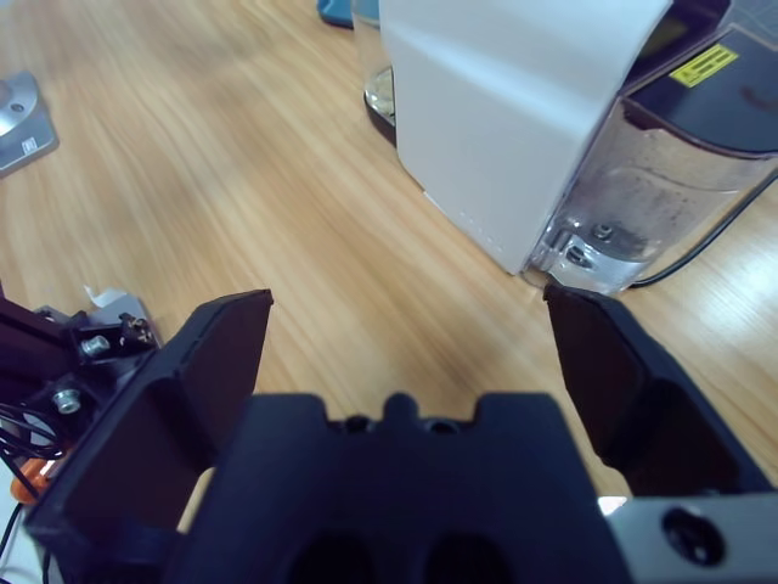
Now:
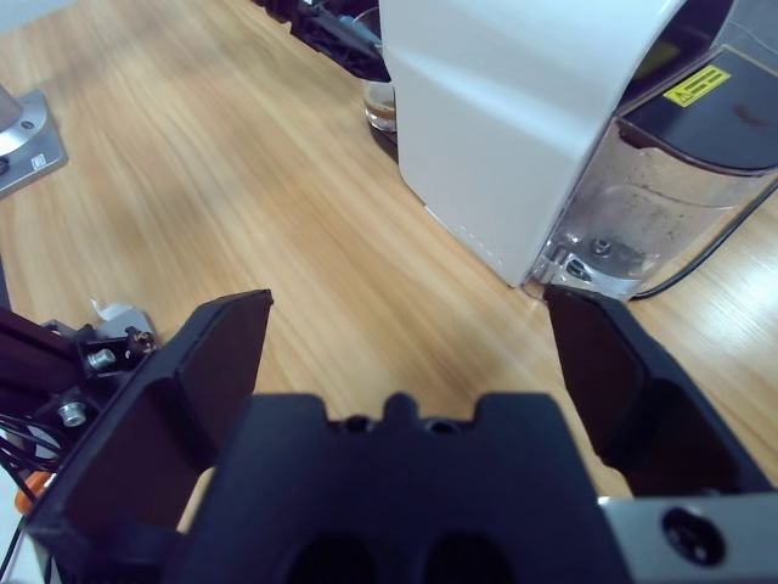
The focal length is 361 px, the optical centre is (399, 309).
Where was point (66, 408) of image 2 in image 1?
[60, 395]
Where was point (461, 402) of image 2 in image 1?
[460, 391]
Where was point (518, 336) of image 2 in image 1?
[517, 323]
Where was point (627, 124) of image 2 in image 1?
[632, 104]
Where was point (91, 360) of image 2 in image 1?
[85, 347]
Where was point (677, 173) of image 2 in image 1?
[683, 156]
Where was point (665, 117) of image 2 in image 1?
[671, 97]
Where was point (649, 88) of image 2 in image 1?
[656, 66]
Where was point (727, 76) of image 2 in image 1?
[735, 56]
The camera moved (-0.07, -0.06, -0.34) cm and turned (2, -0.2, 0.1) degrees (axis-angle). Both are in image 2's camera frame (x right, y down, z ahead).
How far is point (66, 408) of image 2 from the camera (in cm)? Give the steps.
Match in image 1: (60, 395)
Lens distortion: small
Without the rotation = (60, 395) rotated by (-2, 0.2, -0.1) degrees = (59, 409)
Shift in x = 59 - 66 = -7 px, too small to triangulate
Depth by eye ≈ 23.8 cm
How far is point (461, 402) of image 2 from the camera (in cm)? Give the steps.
Match in image 1: (460, 391)
Lens distortion: small
Without the rotation = (460, 391) rotated by (-2, 0.2, -0.1) degrees = (462, 404)
Shift in y = 404 - 402 = 2 px, too small to triangulate
Depth by eye ≈ 27.5 cm
